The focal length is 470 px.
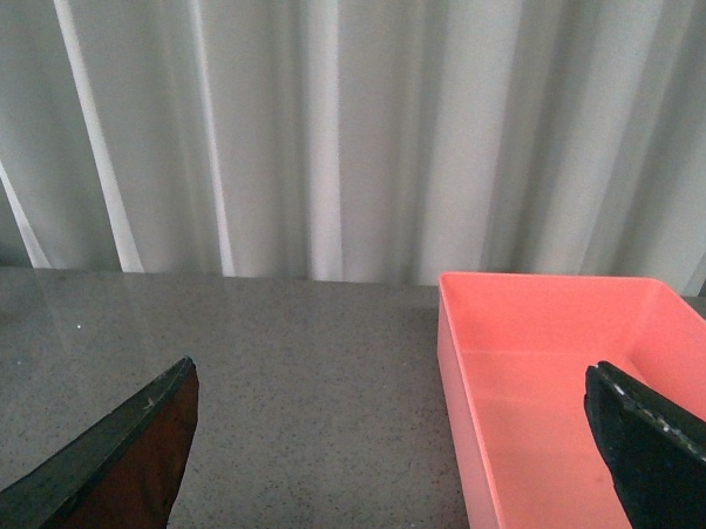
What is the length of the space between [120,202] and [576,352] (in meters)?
0.632

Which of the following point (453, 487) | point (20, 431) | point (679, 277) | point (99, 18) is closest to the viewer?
point (453, 487)

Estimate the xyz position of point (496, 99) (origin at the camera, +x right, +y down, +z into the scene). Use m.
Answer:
(0.173, -0.199, 0.563)

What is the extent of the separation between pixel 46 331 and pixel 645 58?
787mm

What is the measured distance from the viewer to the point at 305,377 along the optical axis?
0.518 m

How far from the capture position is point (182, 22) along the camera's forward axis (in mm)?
566

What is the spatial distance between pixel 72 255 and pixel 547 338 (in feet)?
2.307

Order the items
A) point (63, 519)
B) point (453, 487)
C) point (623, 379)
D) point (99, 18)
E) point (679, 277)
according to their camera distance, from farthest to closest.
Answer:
point (679, 277) > point (99, 18) > point (453, 487) > point (623, 379) > point (63, 519)

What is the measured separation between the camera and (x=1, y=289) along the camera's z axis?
0.669 meters

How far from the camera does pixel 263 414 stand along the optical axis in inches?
18.47

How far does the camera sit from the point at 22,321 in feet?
1.973

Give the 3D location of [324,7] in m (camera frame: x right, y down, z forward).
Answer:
(-0.032, -0.289, 0.524)

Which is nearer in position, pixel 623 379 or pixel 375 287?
pixel 623 379

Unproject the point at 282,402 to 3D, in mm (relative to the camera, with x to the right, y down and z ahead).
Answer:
(-74, 144, 484)

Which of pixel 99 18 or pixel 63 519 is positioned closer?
pixel 63 519

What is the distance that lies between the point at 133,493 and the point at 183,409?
0.062 feet

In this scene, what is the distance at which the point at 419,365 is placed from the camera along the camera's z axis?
53.8 centimetres

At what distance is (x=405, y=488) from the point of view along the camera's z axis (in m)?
0.398

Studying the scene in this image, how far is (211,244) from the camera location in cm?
72.7

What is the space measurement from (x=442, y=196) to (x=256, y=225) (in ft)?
0.883

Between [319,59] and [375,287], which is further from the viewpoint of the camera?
[375,287]

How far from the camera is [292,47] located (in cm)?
58.2

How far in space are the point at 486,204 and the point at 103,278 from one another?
571mm
